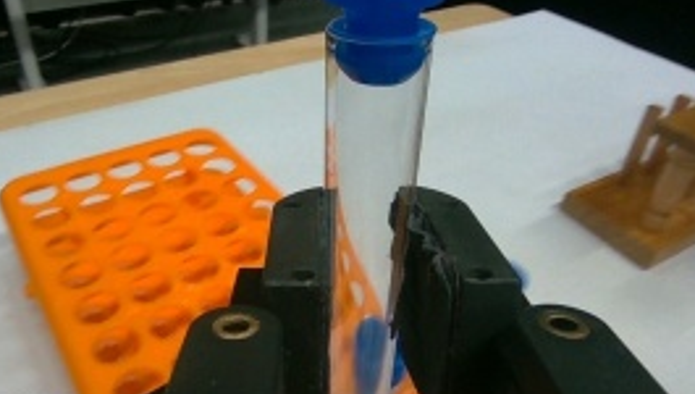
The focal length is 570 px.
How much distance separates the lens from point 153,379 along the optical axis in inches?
8.01

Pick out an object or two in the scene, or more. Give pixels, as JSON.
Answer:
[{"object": "clear test tube", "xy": [381, 166]}]

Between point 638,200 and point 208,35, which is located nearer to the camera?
point 638,200

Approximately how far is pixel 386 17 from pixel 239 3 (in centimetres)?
254.1

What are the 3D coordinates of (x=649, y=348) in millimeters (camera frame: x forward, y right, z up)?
(303, 157, -79)

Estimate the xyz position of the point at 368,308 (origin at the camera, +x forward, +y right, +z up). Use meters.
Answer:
(0.083, 0.003, -0.016)

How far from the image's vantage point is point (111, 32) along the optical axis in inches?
82.65

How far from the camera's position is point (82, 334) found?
21.1 cm

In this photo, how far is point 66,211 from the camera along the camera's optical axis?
271 mm

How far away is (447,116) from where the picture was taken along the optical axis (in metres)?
0.486

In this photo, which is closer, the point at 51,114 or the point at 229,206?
the point at 229,206

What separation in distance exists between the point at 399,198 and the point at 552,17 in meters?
0.716

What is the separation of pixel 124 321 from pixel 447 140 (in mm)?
302

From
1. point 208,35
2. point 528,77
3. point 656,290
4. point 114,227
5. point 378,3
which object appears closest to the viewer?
point 378,3

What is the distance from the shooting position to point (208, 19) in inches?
90.30

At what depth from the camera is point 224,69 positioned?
558 mm

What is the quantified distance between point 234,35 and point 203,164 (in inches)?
79.00

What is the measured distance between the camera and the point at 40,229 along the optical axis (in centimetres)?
25.8
